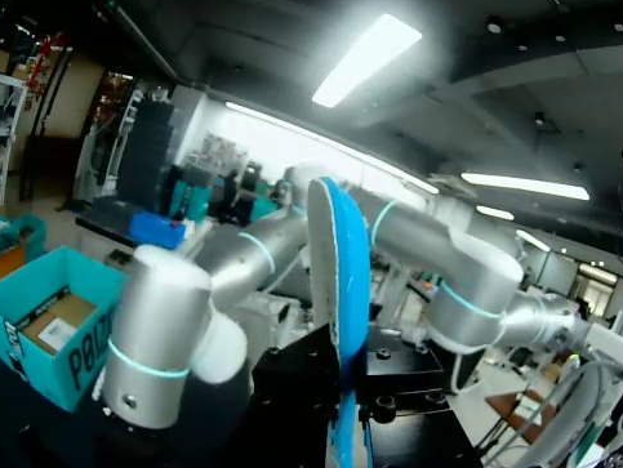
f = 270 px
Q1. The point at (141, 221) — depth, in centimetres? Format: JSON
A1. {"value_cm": 135.4}

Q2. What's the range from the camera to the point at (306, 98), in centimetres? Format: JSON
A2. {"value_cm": 559.8}

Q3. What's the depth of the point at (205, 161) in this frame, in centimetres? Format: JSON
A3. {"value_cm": 589.6}

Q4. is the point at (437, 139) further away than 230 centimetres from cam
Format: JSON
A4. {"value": true}

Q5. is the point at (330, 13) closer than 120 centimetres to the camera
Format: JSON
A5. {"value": false}

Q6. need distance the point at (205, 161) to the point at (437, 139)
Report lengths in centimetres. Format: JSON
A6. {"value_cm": 521.0}

